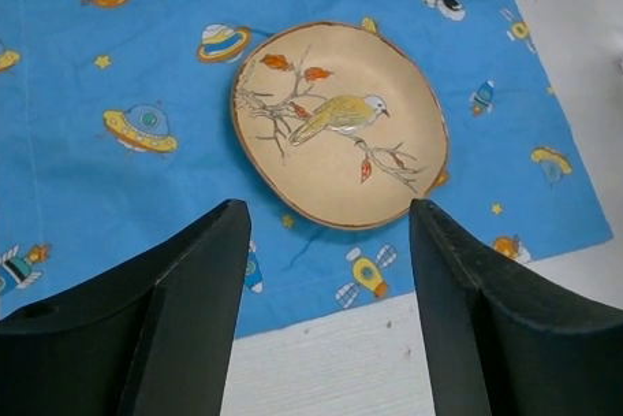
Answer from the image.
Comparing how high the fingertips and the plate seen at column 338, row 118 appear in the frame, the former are lower.
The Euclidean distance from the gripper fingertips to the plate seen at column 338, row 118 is 33.6 centimetres.
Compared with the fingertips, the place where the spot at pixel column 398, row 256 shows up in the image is lower.
